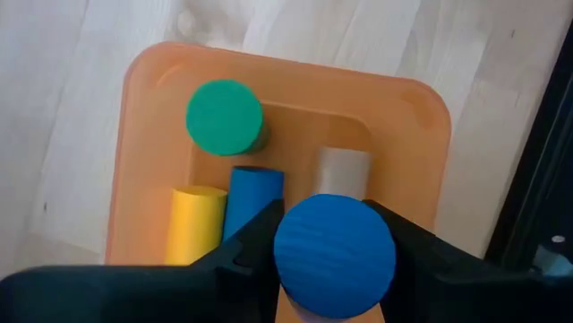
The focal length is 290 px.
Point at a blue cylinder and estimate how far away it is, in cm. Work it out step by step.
Location: (334, 256)
Edge pixels: (275, 256), (396, 256)
Span in pixels = 396 − 275 = 121 px
Physical span ≈ 2.9 cm
Depth = focal length × physical span / span in pixels = 290 × 2.9 / 121 = 7.0 cm
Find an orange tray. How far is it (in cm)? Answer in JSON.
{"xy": [142, 161], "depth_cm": 17.5}
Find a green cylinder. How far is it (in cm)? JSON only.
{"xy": [224, 117], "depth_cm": 11.4}
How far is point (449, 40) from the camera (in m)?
0.18
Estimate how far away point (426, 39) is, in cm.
17.7
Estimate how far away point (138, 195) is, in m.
0.18
